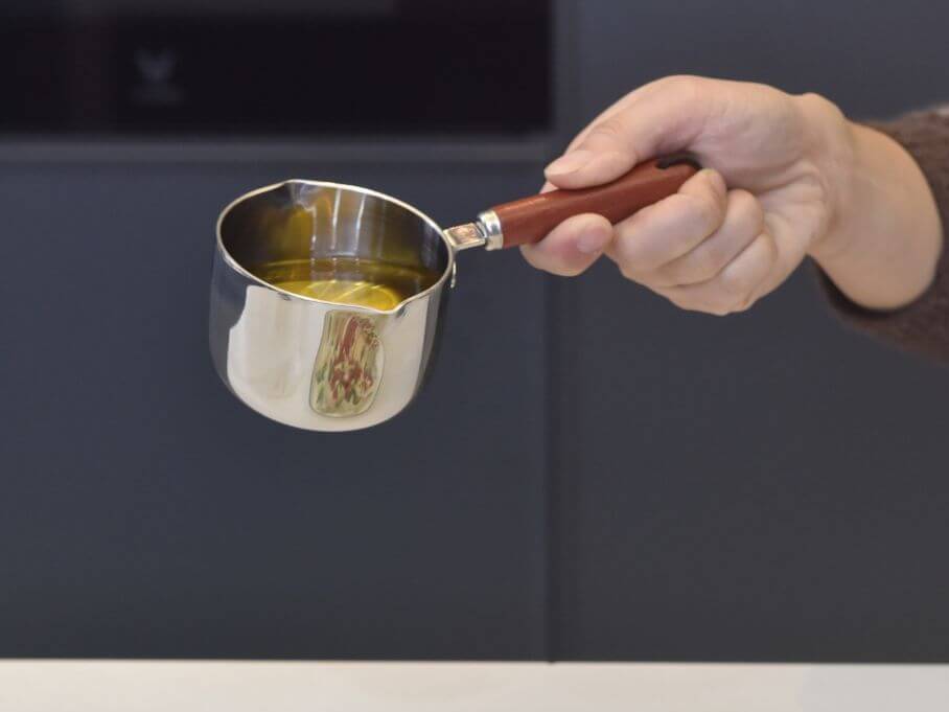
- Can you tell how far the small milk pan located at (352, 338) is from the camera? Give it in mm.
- It's about 741 mm away.
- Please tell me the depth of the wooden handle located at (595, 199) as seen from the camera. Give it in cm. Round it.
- Approximately 83 cm.
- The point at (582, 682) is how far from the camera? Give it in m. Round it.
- It's 0.98 m away.
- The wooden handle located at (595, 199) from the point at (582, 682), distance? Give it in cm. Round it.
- Straight line: 24 cm.
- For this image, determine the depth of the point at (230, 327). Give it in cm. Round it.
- The depth is 75 cm.
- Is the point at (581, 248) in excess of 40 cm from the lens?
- Yes
